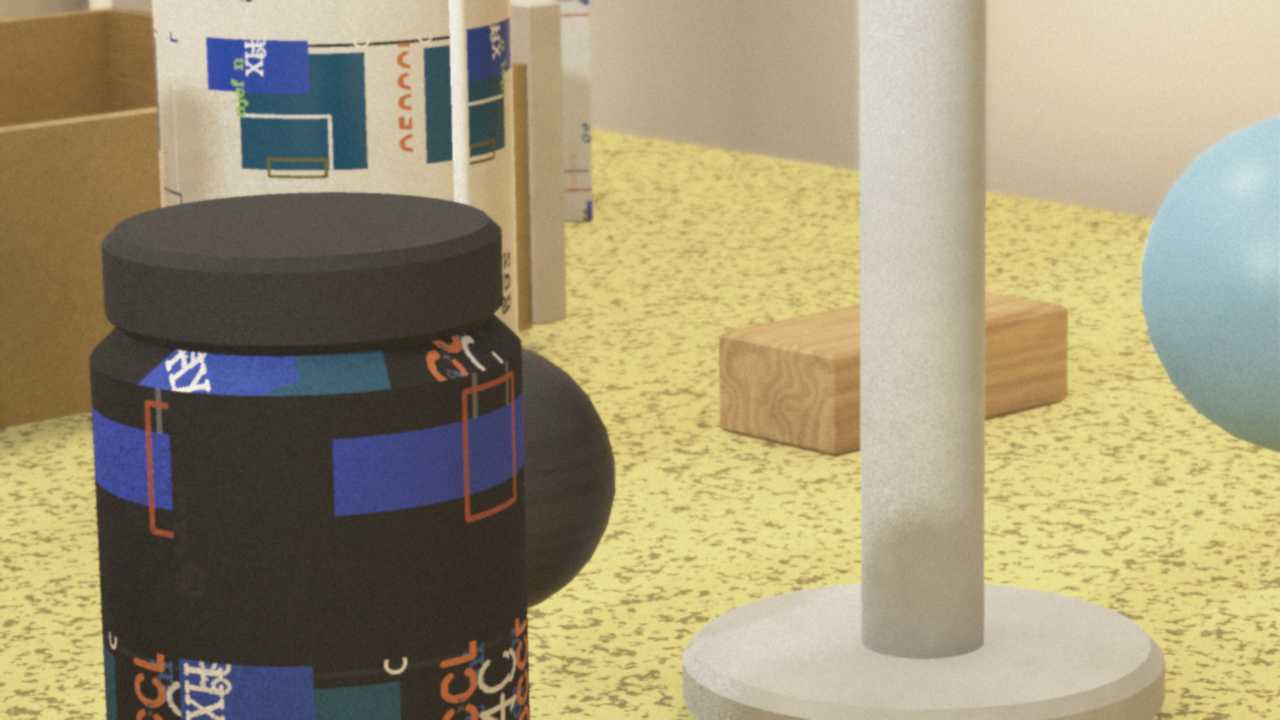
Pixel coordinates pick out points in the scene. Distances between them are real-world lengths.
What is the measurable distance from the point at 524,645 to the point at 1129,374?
1.770 feet

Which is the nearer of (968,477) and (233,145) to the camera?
(968,477)

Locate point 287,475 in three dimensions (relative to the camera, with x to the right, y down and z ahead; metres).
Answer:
(-0.052, 0.017, 0.558)

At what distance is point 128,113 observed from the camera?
3.420ft

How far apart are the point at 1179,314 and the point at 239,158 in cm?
29.3

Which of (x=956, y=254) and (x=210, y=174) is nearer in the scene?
(x=956, y=254)

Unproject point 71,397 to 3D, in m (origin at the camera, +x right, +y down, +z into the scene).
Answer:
(-0.158, 0.010, 1.039)

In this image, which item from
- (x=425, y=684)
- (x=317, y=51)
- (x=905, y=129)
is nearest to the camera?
(x=425, y=684)

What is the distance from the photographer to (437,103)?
898 millimetres

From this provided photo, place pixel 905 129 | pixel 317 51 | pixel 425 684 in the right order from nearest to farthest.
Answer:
pixel 425 684, pixel 905 129, pixel 317 51

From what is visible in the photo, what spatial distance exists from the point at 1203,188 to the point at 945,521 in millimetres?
118

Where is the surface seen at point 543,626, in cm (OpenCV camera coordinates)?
(-2.2, 6.1, 85.5)

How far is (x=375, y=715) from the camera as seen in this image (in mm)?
568

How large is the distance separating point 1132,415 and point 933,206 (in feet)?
1.020

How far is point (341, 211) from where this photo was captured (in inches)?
23.40

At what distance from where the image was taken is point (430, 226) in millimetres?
580

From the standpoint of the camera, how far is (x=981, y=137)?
0.761 meters

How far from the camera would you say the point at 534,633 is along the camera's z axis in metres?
0.849

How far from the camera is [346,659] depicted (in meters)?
0.565

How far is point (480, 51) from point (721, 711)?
0.211 m

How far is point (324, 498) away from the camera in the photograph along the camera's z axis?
55.9cm

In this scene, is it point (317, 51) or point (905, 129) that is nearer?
point (905, 129)

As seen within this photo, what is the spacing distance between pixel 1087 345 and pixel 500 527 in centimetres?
59.0
